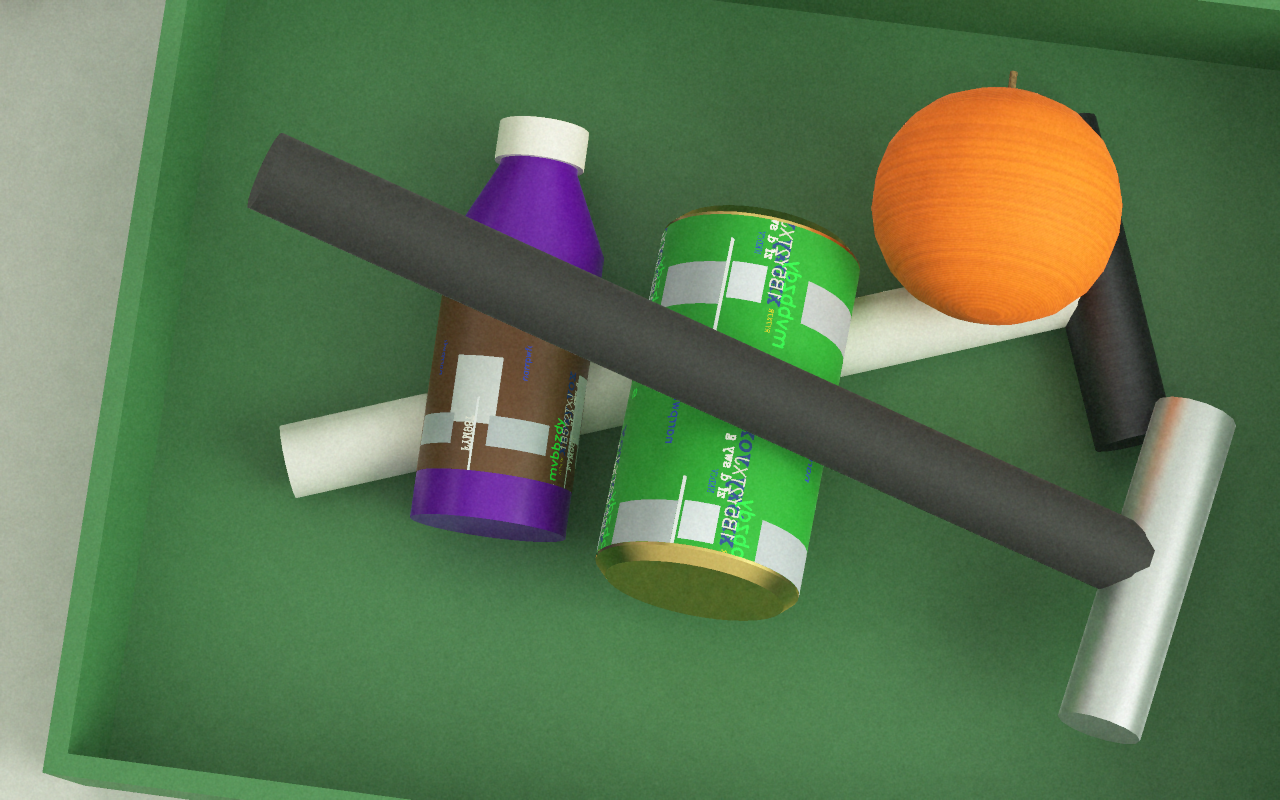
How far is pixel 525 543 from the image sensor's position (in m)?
1.202

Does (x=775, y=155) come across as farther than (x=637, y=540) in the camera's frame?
Yes

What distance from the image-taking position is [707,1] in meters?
1.230

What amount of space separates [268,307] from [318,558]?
8.7 centimetres

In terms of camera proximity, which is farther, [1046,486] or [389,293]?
[389,293]

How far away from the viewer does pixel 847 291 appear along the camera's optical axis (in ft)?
3.821

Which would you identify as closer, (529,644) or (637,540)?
(637,540)

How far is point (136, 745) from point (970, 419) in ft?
0.980

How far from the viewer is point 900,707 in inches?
46.87

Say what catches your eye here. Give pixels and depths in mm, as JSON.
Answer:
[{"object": "hammer", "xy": [812, 418], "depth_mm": 1110}, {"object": "bottle", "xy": [505, 373], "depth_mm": 1159}]

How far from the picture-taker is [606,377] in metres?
1.184

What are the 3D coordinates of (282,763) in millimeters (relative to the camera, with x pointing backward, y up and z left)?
(-1192, -121, 119)

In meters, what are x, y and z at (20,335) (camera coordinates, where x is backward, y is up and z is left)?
(-1.222, 0.022, 0.211)

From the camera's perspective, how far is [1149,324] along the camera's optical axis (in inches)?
47.61

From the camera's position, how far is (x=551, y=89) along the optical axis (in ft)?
4.024

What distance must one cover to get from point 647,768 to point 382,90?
0.248m

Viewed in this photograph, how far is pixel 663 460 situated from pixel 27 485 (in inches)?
9.07

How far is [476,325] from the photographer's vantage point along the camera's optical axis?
1.164 meters
